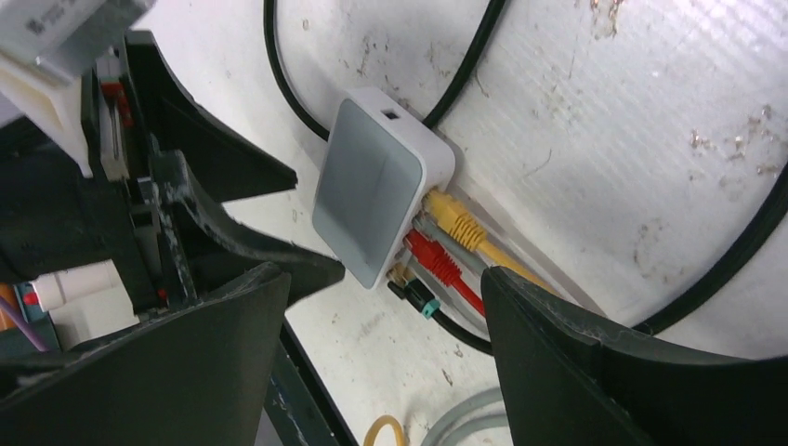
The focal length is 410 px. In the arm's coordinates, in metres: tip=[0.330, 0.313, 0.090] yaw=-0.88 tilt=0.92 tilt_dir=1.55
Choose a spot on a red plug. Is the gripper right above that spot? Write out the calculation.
Red plug: pixel (430, 255)
Going straight down, the gripper lands at: (469, 234)
Gap right in the image: about -0.023 m
Gap up in the image: about -0.017 m
Image right, in the arm's axes = (cos(yaw), sin(yaw)) = (cos(-0.88), sin(-0.88)) = (0.637, -0.771)
Image up, in the arm's axes = (-sin(yaw), cos(yaw)) = (0.771, 0.637)
Move = gap right * image right + gap up * image up = -0.023 * (0.637, -0.771) + (-0.017) * (0.771, 0.637) = (-0.028, 0.007) m
New position = tip + move = (0.330, 0.313) + (-0.028, 0.007) = (0.302, 0.320) m
Distance to move = sqrt((-0.028)^2 + 0.007^2) = 0.029 m
Lined up (within 0.02 m)? 0.029 >= 0.02, so no
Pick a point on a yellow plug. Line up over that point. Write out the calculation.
Yellow plug: pixel (447, 209)
Going straight down, the gripper lands at: (469, 234)
Gap right in the image: about -0.012 m
Gap up in the image: about 0.010 m
Image right, in the arm's axes = (cos(yaw), sin(yaw)) = (cos(-0.88), sin(-0.88)) = (0.637, -0.771)
Image up, in the arm's axes = (-sin(yaw), cos(yaw)) = (0.771, 0.637)
Move = gap right * image right + gap up * image up = -0.012 * (0.637, -0.771) + 0.010 * (0.771, 0.637) = (0.000, 0.016) m
New position = tip + move = (0.330, 0.313) + (0.000, 0.016) = (0.330, 0.329) m
Distance to move = sqrt(0.000^2 + 0.016^2) = 0.016 m
Lined up to begin with (within 0.02 m)? 0.016 < 0.02, so yes
